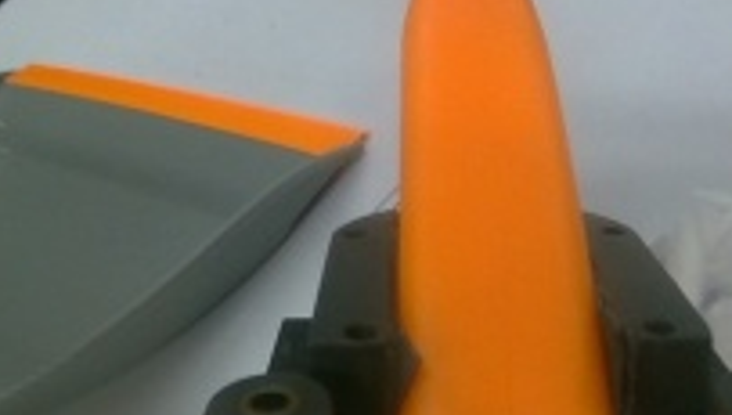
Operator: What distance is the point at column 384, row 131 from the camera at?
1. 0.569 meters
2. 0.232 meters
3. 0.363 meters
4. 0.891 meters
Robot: 2. 0.232 meters
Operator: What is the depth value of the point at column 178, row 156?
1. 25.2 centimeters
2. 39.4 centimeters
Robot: 1. 25.2 centimeters
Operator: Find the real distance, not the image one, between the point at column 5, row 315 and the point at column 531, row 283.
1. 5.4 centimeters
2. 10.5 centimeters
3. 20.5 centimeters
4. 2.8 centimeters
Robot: 3. 20.5 centimeters
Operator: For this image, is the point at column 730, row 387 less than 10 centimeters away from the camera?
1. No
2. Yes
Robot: 2. Yes
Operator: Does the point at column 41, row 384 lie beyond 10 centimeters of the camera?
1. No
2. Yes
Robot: 2. Yes
